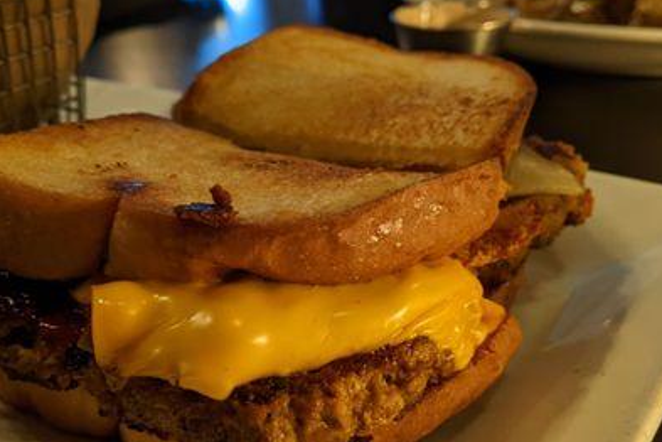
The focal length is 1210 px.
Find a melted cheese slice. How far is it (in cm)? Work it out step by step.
Location: (280, 324)
Opposite edges: (95, 338), (502, 311)
Size in pixels = √((502 - 95)² + (338 - 311)²) = 408 px
Actual size ≈ 8.2 cm
Distance from the camera = focal length · actual size / size in pixels = 1210 · 8.2 / 408 = 24.3 cm
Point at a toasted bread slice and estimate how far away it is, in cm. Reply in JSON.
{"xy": [194, 206], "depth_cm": 24.5}
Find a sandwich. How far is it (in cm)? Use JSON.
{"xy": [221, 296], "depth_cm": 24.4}
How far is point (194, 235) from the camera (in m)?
0.243
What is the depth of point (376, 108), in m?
0.332
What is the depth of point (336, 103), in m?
0.340
